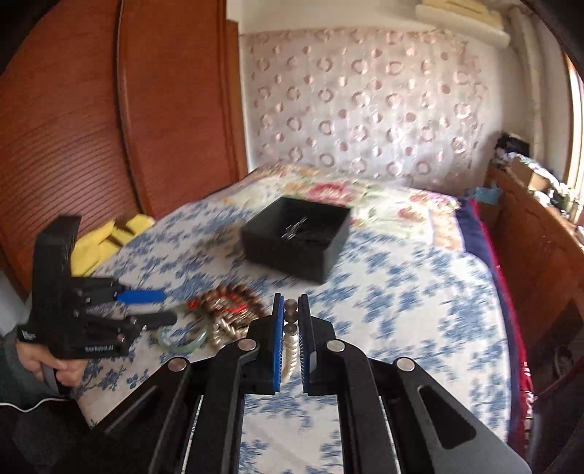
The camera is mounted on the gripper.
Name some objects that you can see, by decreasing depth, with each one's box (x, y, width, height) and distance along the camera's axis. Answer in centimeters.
patterned curtain: [241, 28, 247, 165], 149.5 cm
floral blanket: [211, 164, 253, 86], 98.2 cm
black open box: [241, 197, 109, 86], 34.5 cm
floral blanket: [77, 197, 434, 277], 26.5 cm

